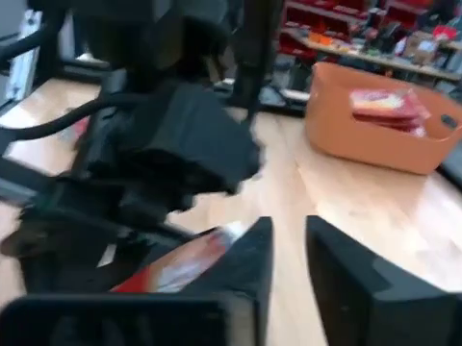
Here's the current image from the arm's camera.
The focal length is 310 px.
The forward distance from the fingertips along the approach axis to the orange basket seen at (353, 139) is 39.5 cm.
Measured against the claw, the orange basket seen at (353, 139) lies right.
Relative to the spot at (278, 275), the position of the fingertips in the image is higher.
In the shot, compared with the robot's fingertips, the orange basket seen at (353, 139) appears higher.
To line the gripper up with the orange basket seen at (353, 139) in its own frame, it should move 14.4 cm to the right and 6.8 cm down.
